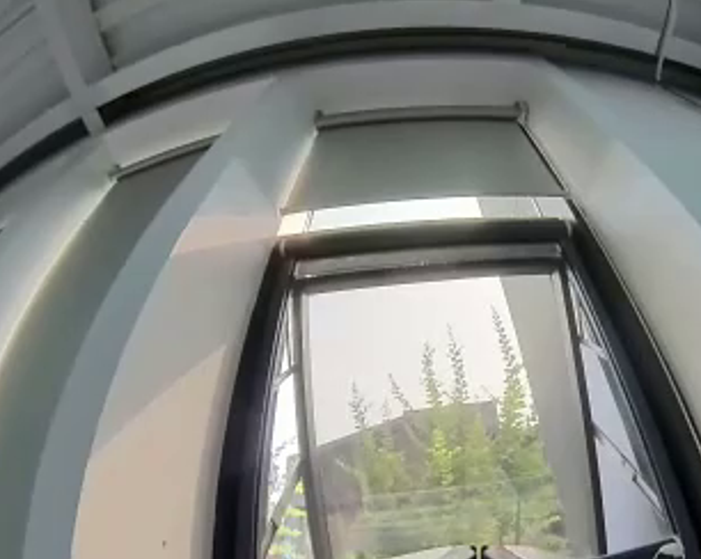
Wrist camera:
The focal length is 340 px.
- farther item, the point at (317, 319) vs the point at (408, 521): The point at (317, 319)
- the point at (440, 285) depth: 87.4 cm
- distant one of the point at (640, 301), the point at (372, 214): The point at (372, 214)
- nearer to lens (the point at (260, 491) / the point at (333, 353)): The point at (260, 491)
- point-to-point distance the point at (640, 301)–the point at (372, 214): 65.4 cm
